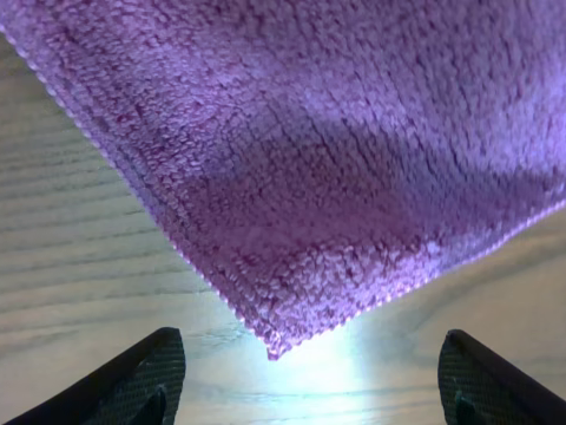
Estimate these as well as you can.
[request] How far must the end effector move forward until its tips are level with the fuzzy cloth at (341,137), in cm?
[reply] 2.5 cm ahead.
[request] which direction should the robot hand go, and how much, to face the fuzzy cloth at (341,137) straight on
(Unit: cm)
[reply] 0.9 cm to the right and 4.7 cm up should do it.
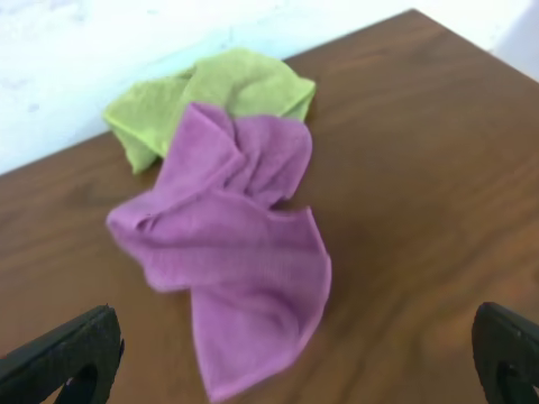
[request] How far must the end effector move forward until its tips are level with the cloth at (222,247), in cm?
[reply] 14.7 cm ahead.
